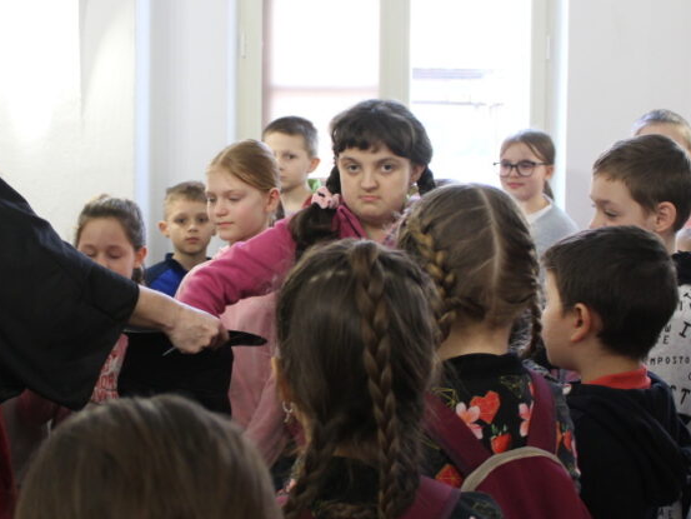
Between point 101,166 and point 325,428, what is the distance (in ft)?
13.9

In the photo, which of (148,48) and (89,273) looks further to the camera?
(148,48)

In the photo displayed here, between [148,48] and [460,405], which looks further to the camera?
[148,48]

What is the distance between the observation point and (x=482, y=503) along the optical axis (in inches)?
51.8

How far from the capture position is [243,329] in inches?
88.8

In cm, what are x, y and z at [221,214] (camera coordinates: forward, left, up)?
(311, 35, 13)

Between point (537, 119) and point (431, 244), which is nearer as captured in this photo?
point (431, 244)

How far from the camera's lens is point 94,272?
1.94 meters

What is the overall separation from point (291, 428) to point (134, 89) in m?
3.73

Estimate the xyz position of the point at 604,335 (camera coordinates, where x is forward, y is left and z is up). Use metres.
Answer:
(1.91, -0.43, -0.13)

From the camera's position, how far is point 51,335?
1895 mm

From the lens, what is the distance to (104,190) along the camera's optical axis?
5.27 meters

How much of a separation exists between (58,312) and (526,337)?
80 centimetres

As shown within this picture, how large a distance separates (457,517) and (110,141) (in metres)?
4.30

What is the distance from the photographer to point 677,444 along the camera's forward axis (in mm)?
1882

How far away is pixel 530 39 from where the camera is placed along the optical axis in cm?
566

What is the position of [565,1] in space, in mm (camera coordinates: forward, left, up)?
(5469, -1065, 1256)

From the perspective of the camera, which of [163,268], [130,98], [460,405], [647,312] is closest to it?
[460,405]

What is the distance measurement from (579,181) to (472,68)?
874 millimetres

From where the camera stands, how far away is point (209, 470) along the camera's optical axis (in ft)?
2.81

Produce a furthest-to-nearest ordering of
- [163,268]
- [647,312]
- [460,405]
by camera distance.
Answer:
1. [163,268]
2. [647,312]
3. [460,405]

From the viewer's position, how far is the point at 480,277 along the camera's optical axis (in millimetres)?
1629

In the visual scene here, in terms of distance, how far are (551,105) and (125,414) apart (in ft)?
16.4
